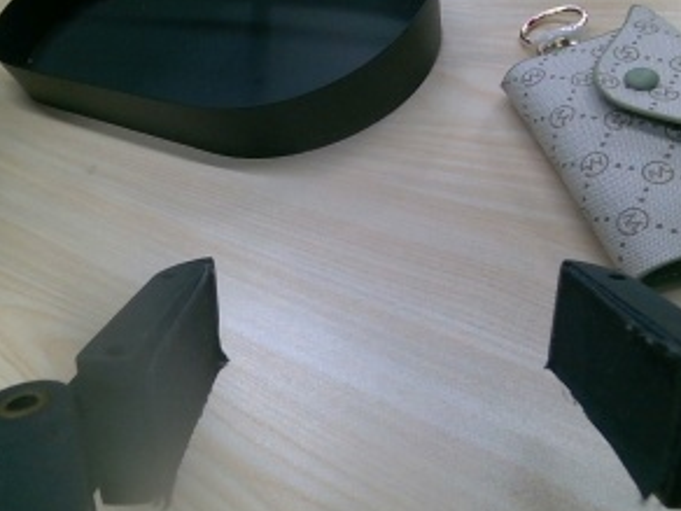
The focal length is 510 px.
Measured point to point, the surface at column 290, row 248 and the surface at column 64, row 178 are 14 cm apart.
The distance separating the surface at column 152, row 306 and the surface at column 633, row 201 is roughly 14 cm.
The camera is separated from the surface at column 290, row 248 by 20 cm.
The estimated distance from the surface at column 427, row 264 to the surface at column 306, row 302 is 5 cm.
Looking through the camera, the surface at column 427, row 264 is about 18 cm away.
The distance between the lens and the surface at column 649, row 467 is 7 cm.
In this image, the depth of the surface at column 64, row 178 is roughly 26 cm.
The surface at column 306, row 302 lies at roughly 18 cm from the camera.
